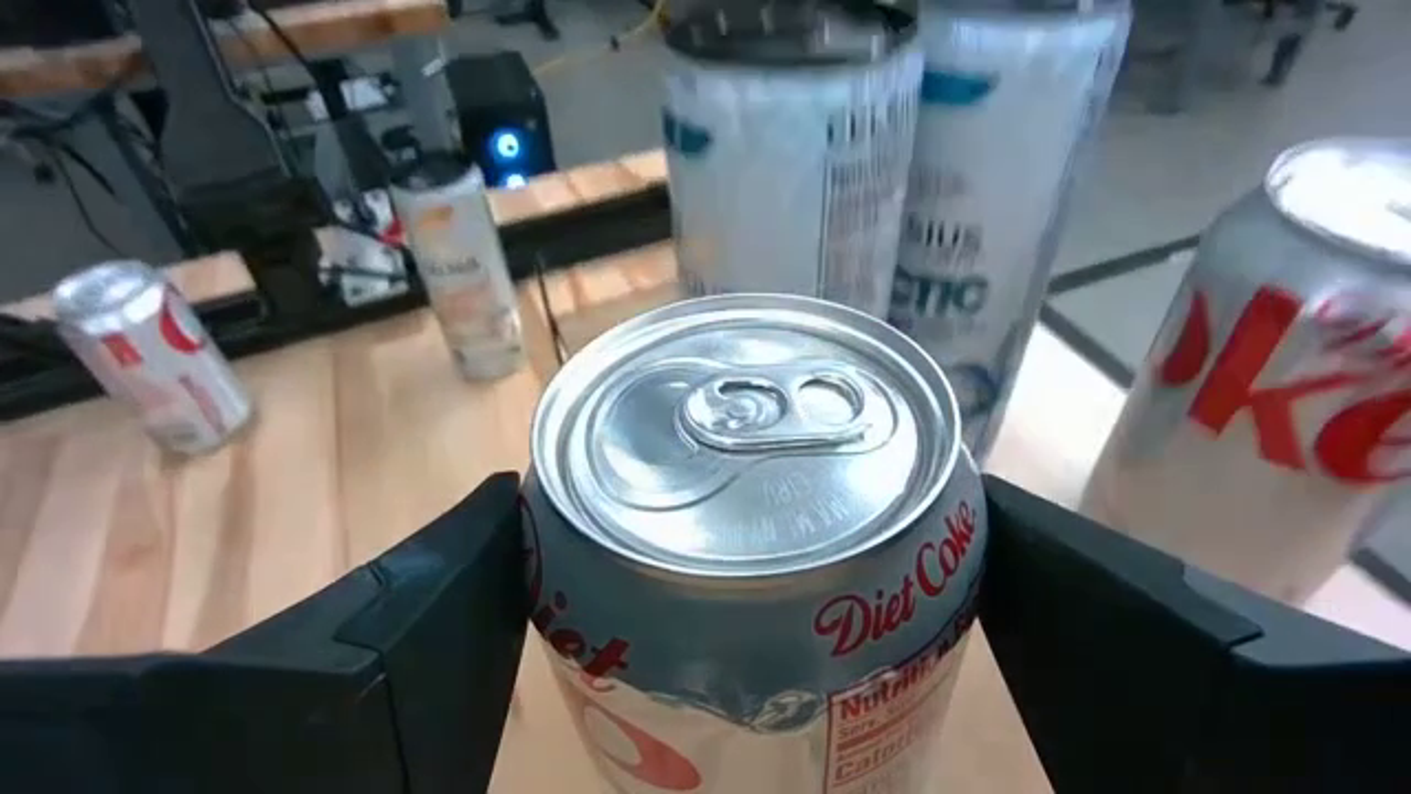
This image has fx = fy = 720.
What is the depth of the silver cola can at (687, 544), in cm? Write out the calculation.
Real size ~ 5.5 cm
Edge pixels: (528, 544), (984, 544)
Apparent size = 984 - 528 = 456 px
Depth = focal length * real size / apparent size = 720 * 5.5 / 456 = 8.7 cm
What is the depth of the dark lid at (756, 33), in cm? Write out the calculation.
Real size ~ 5.0 cm
Edge pixels: (666, 33), (913, 33)
Apparent size = 913 - 666 = 247 px
Depth = focal length * real size / apparent size = 720 * 5.0 / 247 = 14.6 cm
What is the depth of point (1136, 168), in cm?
237.1
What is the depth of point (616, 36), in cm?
356.8
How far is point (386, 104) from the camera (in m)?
2.566
